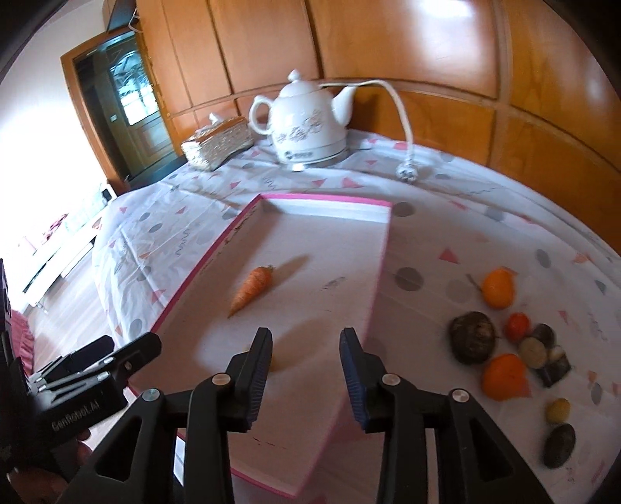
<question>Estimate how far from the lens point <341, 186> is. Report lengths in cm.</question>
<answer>Maybe 33.7cm.</answer>
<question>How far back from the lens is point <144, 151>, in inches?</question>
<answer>I'd estimate 119.4in.</answer>
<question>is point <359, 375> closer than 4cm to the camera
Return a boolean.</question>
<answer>False</answer>
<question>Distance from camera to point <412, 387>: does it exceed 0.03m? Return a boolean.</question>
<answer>True</answer>
